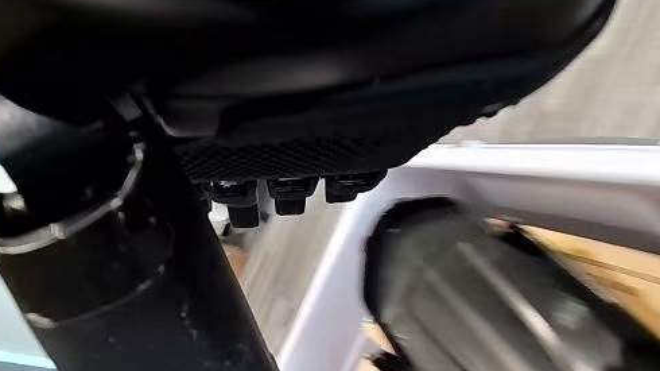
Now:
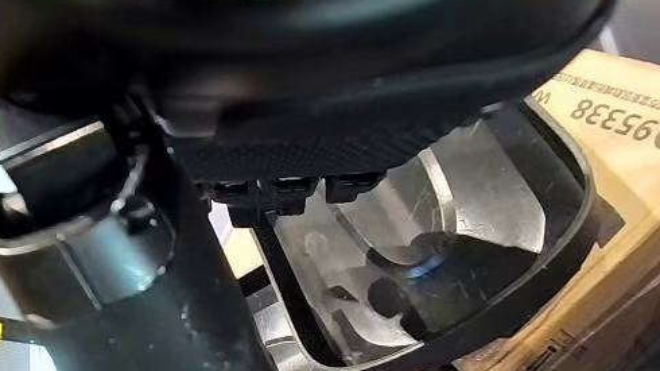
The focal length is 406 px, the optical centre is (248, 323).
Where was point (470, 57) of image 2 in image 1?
on the gripper
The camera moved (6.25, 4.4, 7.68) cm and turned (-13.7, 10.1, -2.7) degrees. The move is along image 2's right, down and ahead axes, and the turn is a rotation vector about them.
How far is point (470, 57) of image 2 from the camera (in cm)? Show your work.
Same point in image 1: it moves with the camera, so can't triangulate
Depth by eye ~ 4.6 cm
